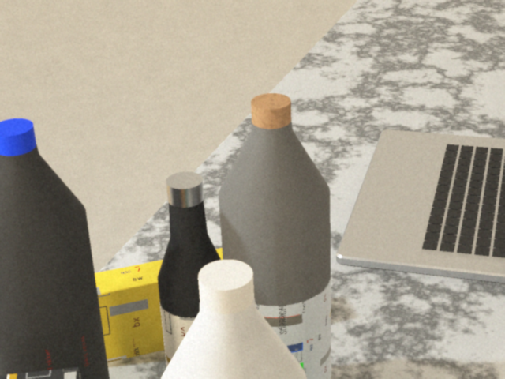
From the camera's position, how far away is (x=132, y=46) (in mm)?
4096

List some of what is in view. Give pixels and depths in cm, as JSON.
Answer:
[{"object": "bottle", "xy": [282, 232], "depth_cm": 75.9}]

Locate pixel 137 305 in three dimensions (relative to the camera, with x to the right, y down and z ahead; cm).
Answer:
(-11.0, 11.1, 96.4)

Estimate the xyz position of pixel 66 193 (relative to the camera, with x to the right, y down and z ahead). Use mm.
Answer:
(-140, 3, 759)

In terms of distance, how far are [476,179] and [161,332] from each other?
47.6 cm

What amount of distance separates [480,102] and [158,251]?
584mm

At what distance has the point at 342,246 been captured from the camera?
3.705 ft

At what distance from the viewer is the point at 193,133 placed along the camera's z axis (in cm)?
335.4

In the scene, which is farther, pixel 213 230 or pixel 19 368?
pixel 213 230

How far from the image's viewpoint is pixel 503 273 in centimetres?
107.0

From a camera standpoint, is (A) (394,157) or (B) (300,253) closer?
(B) (300,253)

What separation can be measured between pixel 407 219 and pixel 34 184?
1.825 feet

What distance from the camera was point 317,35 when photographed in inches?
162.11

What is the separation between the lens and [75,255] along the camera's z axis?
0.759 metres

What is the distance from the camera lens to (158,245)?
3.838 feet

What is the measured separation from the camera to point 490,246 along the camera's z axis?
1.115 m

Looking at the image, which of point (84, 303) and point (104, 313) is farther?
point (104, 313)

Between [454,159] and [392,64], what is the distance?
0.365 meters
